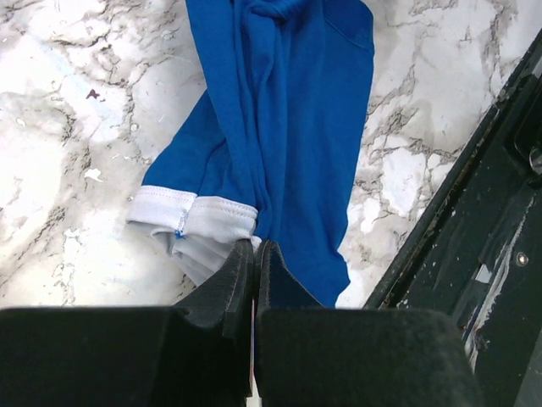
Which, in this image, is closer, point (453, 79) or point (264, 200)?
point (264, 200)

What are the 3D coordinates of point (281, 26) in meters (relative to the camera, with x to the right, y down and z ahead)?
(0.005, -0.108, 0.197)

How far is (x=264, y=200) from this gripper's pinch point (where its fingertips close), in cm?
2.4

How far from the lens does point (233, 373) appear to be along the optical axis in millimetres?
60

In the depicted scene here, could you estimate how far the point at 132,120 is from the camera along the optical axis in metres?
0.192

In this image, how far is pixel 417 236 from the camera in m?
0.252

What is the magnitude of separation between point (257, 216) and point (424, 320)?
0.121 meters

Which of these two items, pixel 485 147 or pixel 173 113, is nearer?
pixel 173 113

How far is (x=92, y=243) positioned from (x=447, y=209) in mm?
256

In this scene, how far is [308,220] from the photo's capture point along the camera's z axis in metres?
0.196

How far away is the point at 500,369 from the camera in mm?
249

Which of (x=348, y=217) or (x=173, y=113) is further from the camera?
(x=348, y=217)

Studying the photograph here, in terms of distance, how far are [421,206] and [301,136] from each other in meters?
0.121

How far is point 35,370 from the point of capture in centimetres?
3.0

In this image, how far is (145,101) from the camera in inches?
7.75

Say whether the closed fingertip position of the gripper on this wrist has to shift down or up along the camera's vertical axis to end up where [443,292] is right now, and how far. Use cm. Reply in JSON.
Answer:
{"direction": "down", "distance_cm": 4.6}

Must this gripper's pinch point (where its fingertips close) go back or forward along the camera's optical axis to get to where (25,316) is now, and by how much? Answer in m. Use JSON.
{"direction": "back", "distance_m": 0.116}

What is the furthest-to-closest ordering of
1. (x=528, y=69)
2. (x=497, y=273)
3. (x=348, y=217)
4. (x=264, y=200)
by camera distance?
(x=528, y=69) > (x=497, y=273) > (x=348, y=217) > (x=264, y=200)

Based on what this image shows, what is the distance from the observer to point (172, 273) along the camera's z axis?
0.604ft

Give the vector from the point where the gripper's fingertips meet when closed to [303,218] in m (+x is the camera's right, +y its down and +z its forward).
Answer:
(0.024, -0.013, 0.046)

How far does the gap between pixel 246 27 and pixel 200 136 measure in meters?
0.064

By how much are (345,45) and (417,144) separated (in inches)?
3.80

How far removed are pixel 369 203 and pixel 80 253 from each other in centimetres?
18.5

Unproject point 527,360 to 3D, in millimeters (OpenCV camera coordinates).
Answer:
(201, 121, 260)

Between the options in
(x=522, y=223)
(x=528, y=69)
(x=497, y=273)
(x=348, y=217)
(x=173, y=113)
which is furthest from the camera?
(x=528, y=69)

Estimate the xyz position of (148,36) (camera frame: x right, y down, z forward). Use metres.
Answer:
(-0.078, -0.107, 0.205)

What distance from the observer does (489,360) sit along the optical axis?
24.7 centimetres
